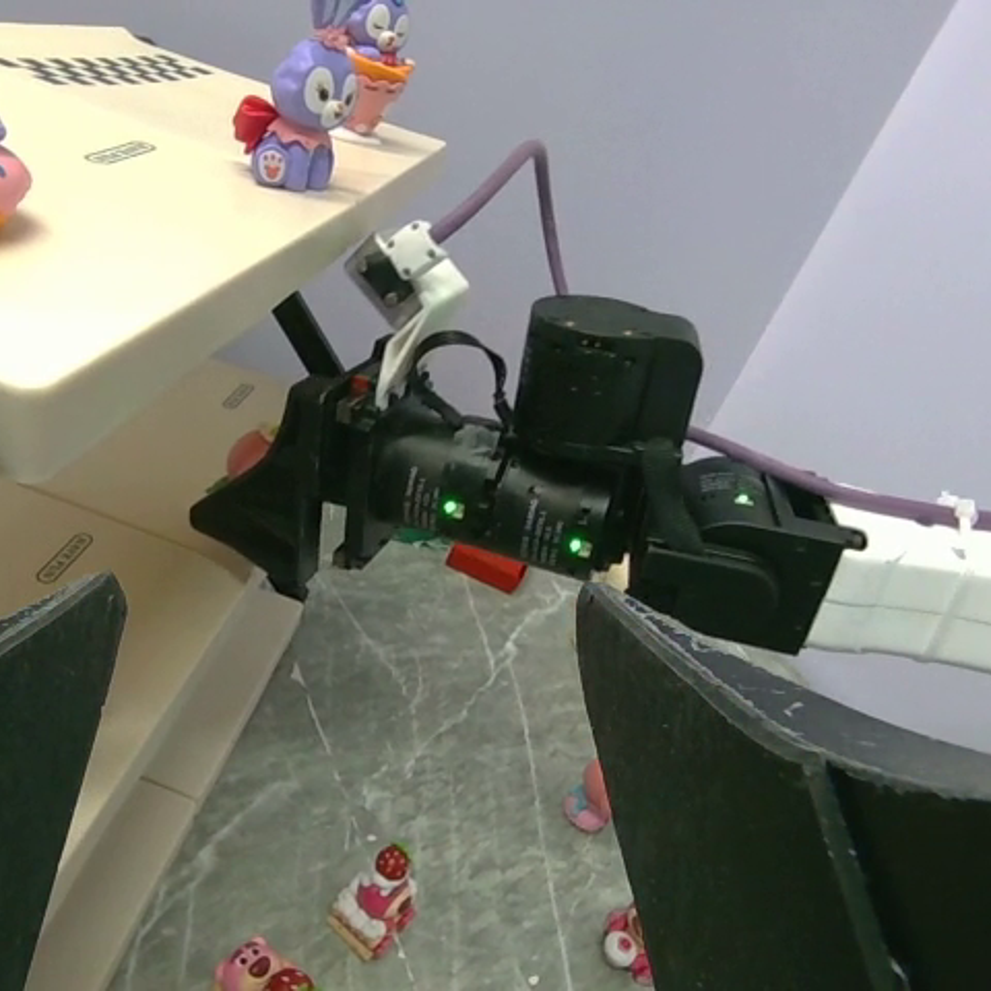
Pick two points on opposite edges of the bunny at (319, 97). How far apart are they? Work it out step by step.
Physical size ≈ 3.3 cm
Edge pixels: (270, 81), (352, 109)
Apparent size = √((352 − 270)² + (109 − 81)²) = 87 px
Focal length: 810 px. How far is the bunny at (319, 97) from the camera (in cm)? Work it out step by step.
Distance from the camera = focal length × physical size / apparent size = 810 × 3.3 / 87 = 30.7 cm
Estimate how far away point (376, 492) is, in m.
0.37
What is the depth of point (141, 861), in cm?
50.4
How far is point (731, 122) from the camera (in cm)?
86.2
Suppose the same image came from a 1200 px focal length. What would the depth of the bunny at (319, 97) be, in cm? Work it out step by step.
Distance from the camera = focal length × physical size / apparent size = 1200 × 3.3 / 87 = 45.5 cm
